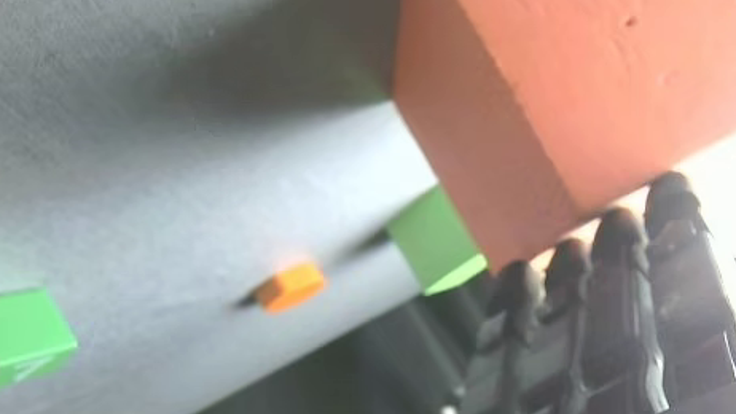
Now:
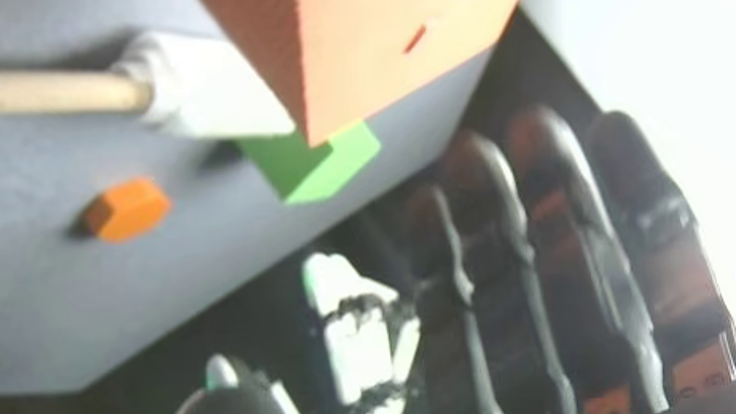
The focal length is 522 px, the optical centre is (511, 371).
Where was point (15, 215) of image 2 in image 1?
[208, 293]
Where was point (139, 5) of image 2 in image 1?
[364, 147]
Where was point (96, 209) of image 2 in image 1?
[269, 287]
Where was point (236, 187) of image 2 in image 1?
[376, 263]
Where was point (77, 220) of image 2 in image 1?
[250, 295]
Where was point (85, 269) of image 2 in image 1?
[237, 329]
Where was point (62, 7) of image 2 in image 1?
[312, 152]
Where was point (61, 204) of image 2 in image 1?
[244, 284]
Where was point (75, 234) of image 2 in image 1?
[244, 305]
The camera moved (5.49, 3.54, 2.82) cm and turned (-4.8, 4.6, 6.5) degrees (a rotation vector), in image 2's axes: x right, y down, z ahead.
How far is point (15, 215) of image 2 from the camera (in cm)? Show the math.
Match in image 1: (208, 293)
Lens distortion: too large to triangulate
Estimated depth ≈ 30.0 cm
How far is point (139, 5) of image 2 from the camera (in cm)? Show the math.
Match in image 1: (364, 147)
Lens distortion: too large to triangulate
Estimated depth ≈ 23.3 cm
